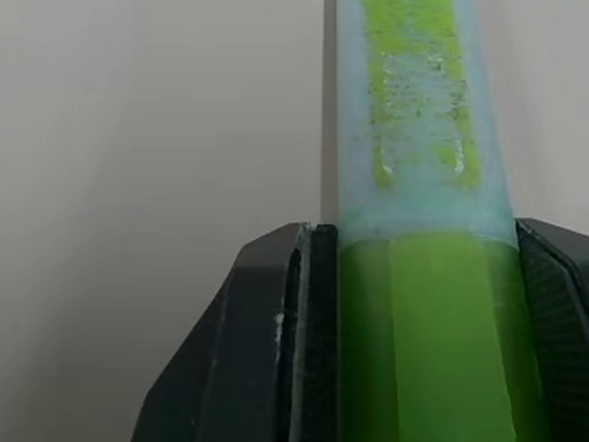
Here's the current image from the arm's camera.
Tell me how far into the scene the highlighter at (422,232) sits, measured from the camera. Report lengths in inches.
Its depth is about 3.3 inches.
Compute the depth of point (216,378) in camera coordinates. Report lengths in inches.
2.5 inches, roughly.
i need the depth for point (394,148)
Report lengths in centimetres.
Looks like 9.4 centimetres.
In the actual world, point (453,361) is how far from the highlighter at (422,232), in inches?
I'd say 0.7 inches.
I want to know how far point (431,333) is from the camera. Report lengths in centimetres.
Roughly 7.7 centimetres.
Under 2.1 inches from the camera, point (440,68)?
no
